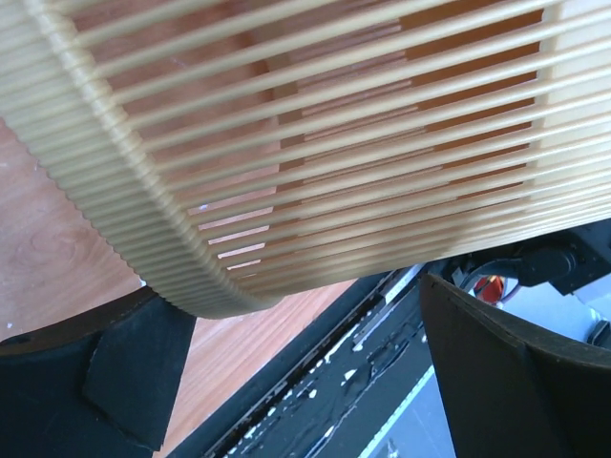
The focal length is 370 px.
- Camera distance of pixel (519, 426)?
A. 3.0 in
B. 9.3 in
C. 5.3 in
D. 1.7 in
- A
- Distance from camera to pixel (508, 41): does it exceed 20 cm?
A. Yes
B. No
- B
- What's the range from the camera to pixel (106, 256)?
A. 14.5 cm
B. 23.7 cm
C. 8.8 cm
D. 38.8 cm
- B
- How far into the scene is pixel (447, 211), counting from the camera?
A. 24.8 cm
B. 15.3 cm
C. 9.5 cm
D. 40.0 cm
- C
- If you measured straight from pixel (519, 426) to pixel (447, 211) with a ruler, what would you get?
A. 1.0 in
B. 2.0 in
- B
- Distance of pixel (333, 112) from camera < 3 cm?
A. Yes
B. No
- B
